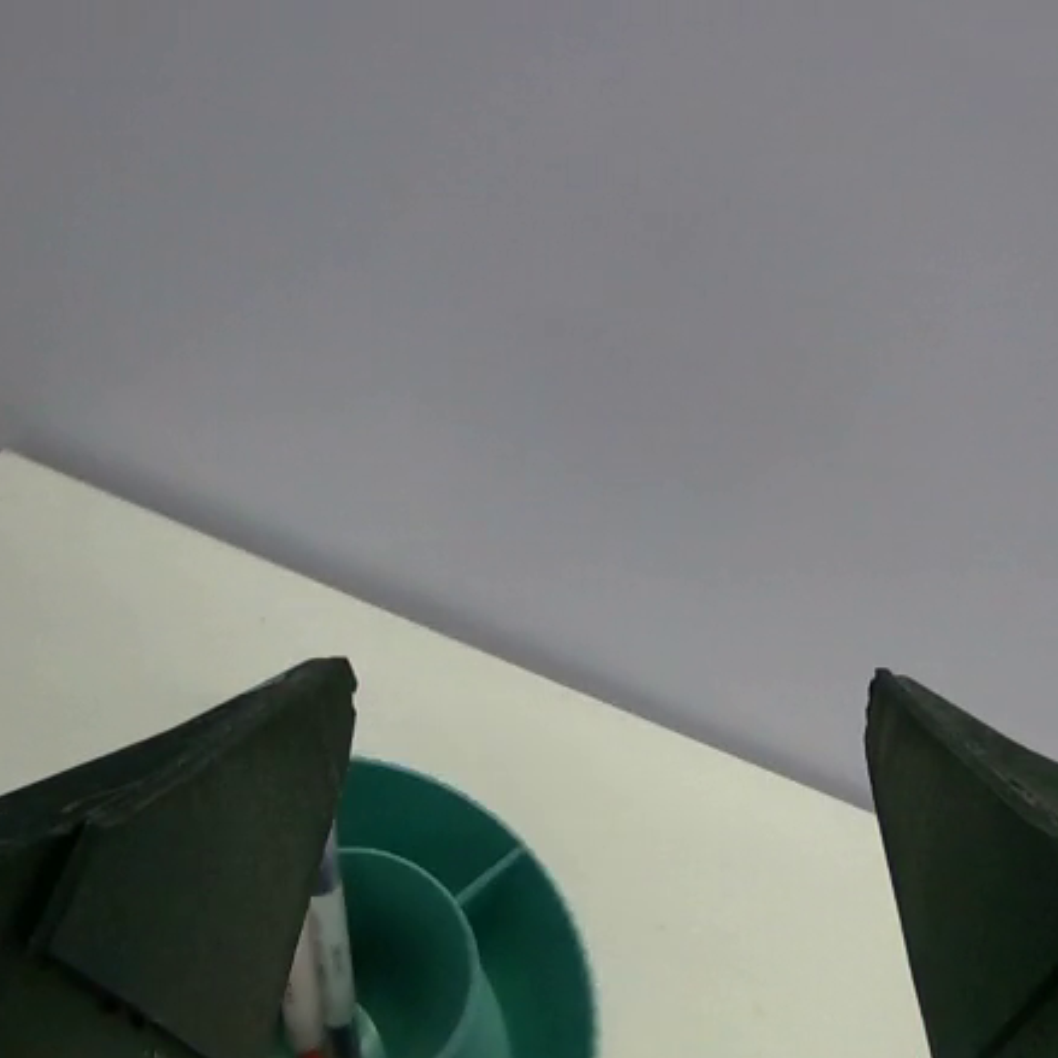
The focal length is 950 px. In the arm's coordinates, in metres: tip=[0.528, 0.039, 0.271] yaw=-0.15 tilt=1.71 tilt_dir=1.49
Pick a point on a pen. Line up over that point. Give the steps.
Pen: pixel (331, 965)
Going straight down, the gripper lands at: (363, 1047)
Gap right in the picture ≈ -0.014 m
Gap up in the picture ≈ 0.012 m
Picture right, in the arm's axes = (cos(yaw), sin(yaw)) = (cos(-0.15), sin(-0.15)) = (0.989, -0.149)
Picture up, in the arm's axes = (-sin(yaw), cos(yaw)) = (0.149, 0.989)
Move = gap right × picture right + gap up × picture up = -0.014 × (0.989, -0.149) + 0.012 × (0.149, 0.989) = (-0.012, 0.014) m
Target = tip + move = (0.528, 0.039) + (-0.012, 0.014) = (0.516, 0.053) m
Distance to move = √((-0.012)² + 0.014²) = 0.018 m
Lined up already (within 0.02 m)? 0.018 < 0.02, so yes
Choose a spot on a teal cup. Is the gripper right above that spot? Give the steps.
Teal cup: pixel (560, 1023)
Going straight down, the gripper lands at: (363, 1047)
Gap right in the picture ≈ 0.057 m
Gap up in the picture ≈ 0.021 m
Picture right, in the arm's axes = (cos(yaw), sin(yaw)) = (cos(-0.15), sin(-0.15)) = (0.989, -0.149)
Picture up, in the arm's axes = (-sin(yaw), cos(yaw)) = (0.149, 0.989)
Move = gap right × picture right + gap up × picture up = 0.057 × (0.989, -0.149) + 0.021 × (0.149, 0.989) = (0.060, 0.012) m
Target = tip + move = (0.528, 0.039) + (0.060, 0.012) = (0.588, 0.051) m
Distance to move = √(0.060² + 0.012²) = 0.061 m
Lined up (within 0.02 m)? 0.061 ≥ 0.02, so no
